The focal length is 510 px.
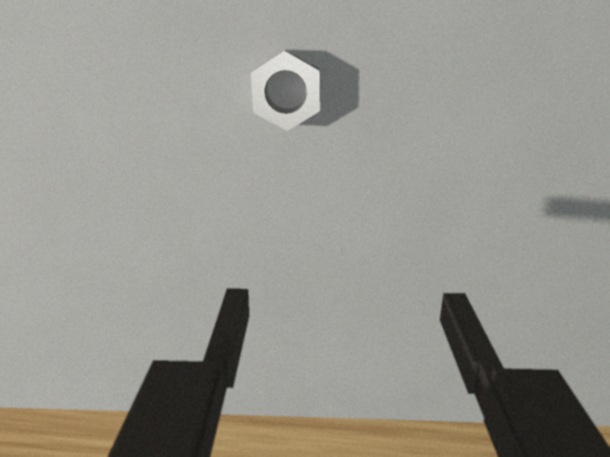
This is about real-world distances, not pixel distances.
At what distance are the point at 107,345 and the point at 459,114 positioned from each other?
24.9 cm

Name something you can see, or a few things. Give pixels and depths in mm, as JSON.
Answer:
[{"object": "nut", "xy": [274, 109], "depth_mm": 247}]

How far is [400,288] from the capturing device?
30.1 cm

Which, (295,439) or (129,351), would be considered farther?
(295,439)

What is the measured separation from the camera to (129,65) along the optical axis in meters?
0.256

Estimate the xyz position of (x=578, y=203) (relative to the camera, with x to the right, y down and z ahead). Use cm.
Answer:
(15.0, -1.4, 27.9)

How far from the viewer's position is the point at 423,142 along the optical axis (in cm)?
26.8

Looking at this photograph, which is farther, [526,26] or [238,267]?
[238,267]

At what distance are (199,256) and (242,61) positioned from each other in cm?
11.2

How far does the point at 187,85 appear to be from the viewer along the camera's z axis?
10.19 inches

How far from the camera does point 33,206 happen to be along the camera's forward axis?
0.285 meters

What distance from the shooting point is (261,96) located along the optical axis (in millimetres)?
244

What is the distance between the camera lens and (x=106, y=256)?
0.972 feet

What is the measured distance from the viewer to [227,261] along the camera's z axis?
296 mm

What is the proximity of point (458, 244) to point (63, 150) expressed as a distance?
223 millimetres

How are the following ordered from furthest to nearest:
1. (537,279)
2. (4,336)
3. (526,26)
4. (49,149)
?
(4,336) > (537,279) > (49,149) > (526,26)

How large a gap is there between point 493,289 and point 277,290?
127mm

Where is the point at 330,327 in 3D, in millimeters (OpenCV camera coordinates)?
(15, 61, 312)
